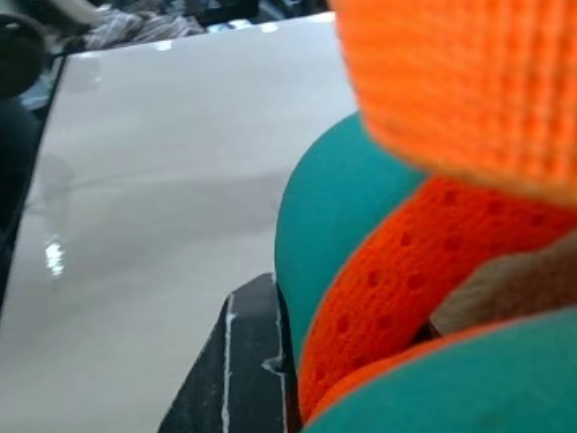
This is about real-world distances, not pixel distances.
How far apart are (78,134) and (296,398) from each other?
0.519 m

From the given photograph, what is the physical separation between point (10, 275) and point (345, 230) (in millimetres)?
377

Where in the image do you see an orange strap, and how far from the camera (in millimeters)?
[550, 10], 43 millimeters

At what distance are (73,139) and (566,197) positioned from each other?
53.6 cm

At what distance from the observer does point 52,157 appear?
1.693 ft

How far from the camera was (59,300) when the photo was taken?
37.3 cm

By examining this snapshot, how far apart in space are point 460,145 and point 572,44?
11 millimetres

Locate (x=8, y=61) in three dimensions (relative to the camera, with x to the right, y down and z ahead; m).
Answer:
(-0.148, -0.082, 0.331)

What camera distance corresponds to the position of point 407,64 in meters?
0.051

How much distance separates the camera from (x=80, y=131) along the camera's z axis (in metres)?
0.547

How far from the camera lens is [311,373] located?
0.061 m

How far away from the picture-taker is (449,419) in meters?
0.048

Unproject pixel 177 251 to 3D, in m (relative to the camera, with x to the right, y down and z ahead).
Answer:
(-0.070, 0.022, 0.400)

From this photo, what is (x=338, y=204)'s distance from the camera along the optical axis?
0.223ft

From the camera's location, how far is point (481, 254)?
2.32 inches
